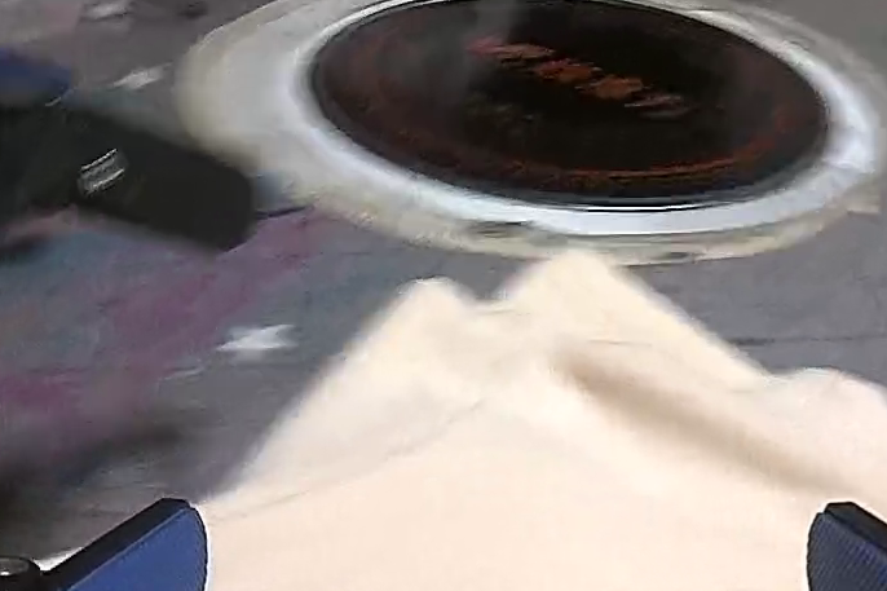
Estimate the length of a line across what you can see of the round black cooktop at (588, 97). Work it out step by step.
Real span ≈ 22.7 cm
Endpoints: (312, 87), (824, 107)
Span in pixels = √((824 − 312)² + (107 − 87)²) = 512 px
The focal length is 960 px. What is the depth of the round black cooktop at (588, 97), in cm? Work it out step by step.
Depth = focal length × real span / span in pixels = 960 × 22.7 / 512 = 42.6 cm
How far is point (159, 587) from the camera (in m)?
0.11
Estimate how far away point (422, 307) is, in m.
0.22
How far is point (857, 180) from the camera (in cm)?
35.5
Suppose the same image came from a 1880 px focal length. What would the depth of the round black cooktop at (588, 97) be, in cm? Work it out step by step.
Depth = focal length × real span / span in pixels = 1880 × 22.7 / 512 = 83.4 cm
